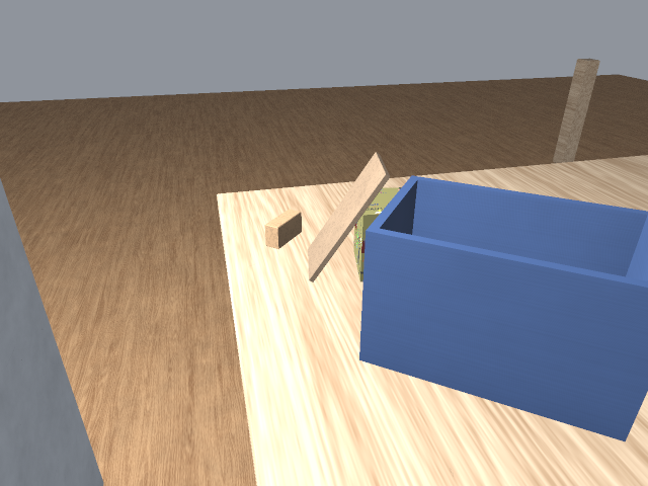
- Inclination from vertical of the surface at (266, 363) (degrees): 90
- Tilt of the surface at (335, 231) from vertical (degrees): 32
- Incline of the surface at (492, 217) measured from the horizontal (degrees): 90
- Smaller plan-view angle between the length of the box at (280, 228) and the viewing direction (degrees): 29
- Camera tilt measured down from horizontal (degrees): 28
